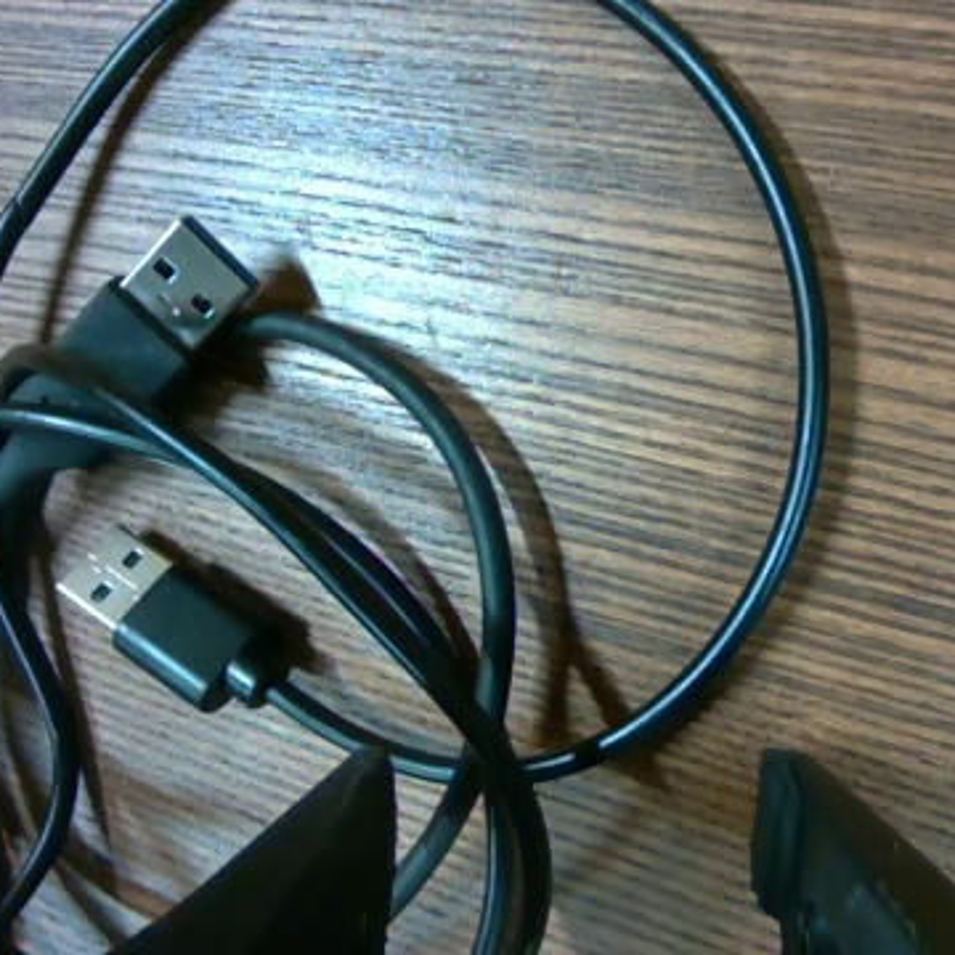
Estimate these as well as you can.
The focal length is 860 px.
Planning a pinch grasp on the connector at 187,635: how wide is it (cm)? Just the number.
1.3
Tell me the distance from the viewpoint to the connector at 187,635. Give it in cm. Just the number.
11.3
